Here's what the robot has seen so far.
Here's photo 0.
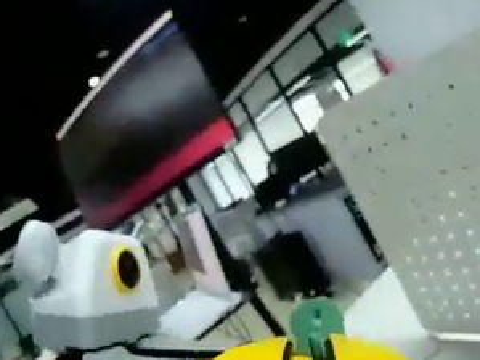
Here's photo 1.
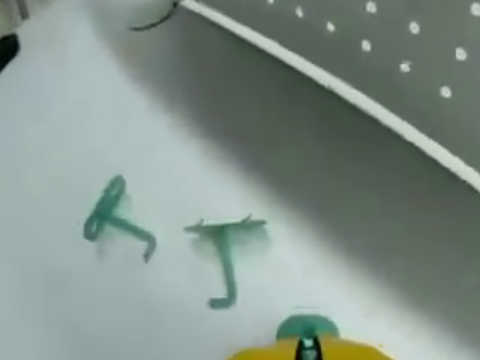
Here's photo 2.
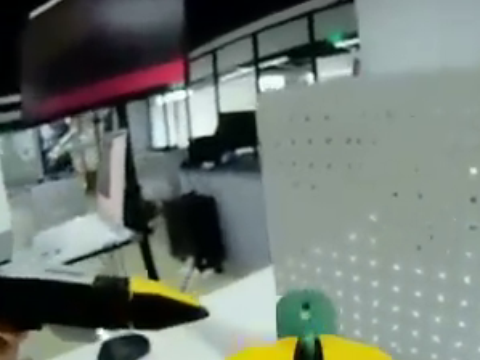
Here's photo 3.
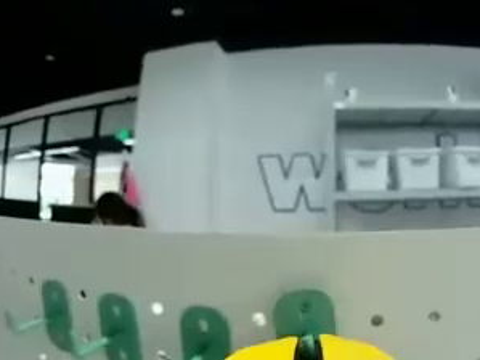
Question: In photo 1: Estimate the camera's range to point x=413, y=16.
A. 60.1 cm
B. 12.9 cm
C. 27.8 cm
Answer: B. 12.9 cm

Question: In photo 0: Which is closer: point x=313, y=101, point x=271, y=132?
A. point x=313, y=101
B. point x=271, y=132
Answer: A. point x=313, y=101

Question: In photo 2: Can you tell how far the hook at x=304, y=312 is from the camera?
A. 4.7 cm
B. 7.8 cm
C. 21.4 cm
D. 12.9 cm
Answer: D. 12.9 cm

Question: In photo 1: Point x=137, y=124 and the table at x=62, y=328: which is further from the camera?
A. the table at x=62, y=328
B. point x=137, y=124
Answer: B. point x=137, y=124

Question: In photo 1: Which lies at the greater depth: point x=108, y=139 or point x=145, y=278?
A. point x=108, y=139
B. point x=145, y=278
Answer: A. point x=108, y=139

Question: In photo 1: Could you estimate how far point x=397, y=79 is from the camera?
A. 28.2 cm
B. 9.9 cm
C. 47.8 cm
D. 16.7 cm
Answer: D. 16.7 cm

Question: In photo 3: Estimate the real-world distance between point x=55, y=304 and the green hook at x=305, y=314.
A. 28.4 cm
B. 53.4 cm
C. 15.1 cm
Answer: C. 15.1 cm

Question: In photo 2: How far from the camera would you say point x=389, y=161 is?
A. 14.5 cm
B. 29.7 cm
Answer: B. 29.7 cm

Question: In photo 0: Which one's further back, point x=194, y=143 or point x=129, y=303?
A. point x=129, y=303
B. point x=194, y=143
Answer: B. point x=194, y=143

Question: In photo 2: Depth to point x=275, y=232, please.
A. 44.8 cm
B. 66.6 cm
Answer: A. 44.8 cm

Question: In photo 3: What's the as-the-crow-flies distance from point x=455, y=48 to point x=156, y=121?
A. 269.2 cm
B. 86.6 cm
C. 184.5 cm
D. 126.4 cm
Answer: A. 269.2 cm

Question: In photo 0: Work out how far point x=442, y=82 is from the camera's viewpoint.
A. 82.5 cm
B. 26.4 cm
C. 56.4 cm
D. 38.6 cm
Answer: B. 26.4 cm

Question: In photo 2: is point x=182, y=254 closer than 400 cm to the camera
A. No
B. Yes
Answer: B. Yes

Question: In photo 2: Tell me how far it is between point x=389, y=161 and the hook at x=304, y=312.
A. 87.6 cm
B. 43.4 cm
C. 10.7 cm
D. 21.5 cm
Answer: D. 21.5 cm

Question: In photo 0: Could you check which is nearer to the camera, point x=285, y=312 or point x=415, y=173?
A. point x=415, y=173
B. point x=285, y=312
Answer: A. point x=415, y=173

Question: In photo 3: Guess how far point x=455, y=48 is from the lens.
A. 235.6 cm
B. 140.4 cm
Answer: A. 235.6 cm

